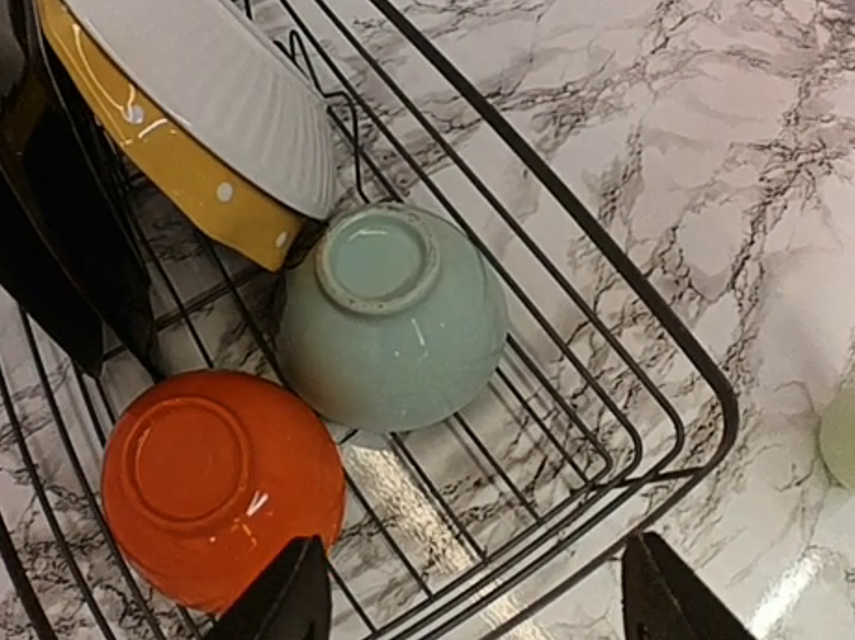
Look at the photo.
After a pan to centre the white bowl at column 154, row 13 that goes twice as far as needed, on which side of centre does the white bowl at column 154, row 13 end up, right or left?
Right
Which side, right or left, should the arm veer to avoid clipping the yellow scalloped plate at column 217, row 199?
Right
